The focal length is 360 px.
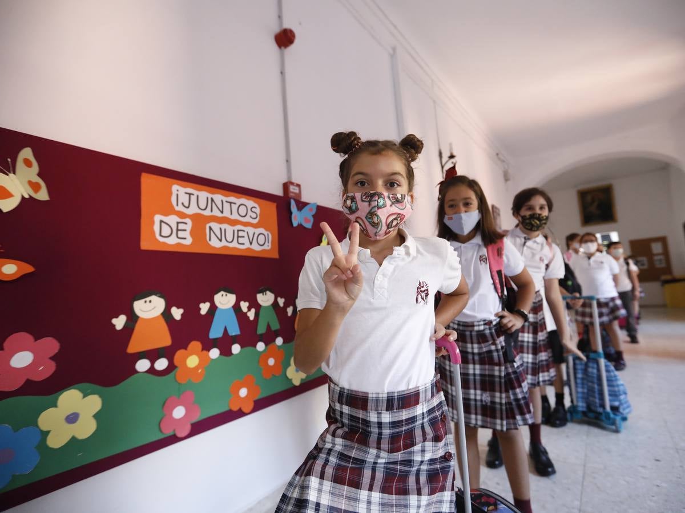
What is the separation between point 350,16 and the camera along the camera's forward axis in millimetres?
2633

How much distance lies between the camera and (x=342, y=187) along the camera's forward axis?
1.16 metres

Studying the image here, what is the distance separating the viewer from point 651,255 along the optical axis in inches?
392

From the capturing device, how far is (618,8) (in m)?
3.32

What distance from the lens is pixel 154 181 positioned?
128 cm

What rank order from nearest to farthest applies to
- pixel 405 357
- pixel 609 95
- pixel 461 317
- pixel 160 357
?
pixel 405 357 → pixel 160 357 → pixel 461 317 → pixel 609 95

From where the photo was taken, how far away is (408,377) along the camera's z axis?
37.3 inches

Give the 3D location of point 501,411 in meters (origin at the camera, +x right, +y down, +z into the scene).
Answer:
(0.66, 0.64, 1.46)

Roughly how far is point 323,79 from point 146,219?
4.95 feet

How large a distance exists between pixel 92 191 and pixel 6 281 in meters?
0.33

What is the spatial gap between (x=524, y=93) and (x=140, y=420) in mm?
5440

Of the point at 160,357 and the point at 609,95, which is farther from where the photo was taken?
the point at 609,95

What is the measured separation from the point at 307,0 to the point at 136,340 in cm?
214

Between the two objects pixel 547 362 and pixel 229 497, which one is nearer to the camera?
pixel 229 497

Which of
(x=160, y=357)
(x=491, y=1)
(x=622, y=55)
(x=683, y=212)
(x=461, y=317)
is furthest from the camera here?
(x=683, y=212)

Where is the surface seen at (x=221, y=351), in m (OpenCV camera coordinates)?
(-0.47, 0.37, 1.43)

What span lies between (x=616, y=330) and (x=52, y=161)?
490cm

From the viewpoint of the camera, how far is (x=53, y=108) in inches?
43.0

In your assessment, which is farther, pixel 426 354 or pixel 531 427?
pixel 531 427

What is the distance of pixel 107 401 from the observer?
3.61 ft

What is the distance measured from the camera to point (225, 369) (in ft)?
4.73

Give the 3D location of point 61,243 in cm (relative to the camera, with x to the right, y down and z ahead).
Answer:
(-79, -4, 105)

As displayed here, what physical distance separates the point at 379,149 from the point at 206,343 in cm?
95
